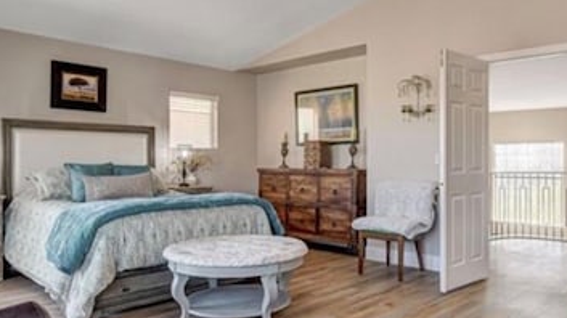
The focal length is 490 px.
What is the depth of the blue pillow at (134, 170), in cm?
528.1
